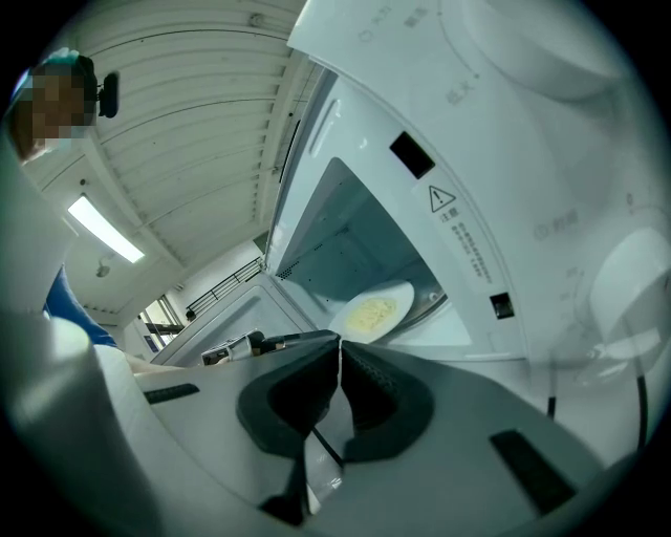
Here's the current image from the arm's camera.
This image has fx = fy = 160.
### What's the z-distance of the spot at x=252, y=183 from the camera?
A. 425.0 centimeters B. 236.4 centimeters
B

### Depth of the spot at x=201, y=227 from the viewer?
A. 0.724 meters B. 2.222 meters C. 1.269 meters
B

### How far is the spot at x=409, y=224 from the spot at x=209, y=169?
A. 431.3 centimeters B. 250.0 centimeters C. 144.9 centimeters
B

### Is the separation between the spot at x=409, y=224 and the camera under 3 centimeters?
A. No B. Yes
A

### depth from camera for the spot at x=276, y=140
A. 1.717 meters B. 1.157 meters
A

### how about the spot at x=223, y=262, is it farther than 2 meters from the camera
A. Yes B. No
A

